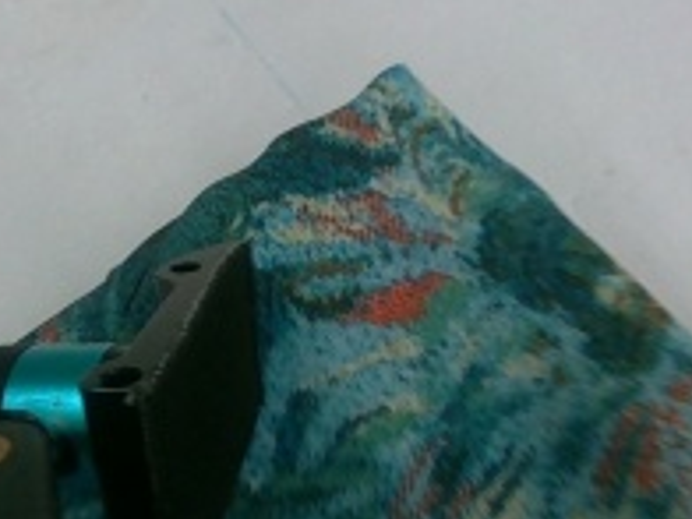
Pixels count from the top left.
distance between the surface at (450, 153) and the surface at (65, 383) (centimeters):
9.0
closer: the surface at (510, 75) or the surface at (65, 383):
surface at (65, 383)
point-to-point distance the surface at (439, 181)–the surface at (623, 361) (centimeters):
4.8
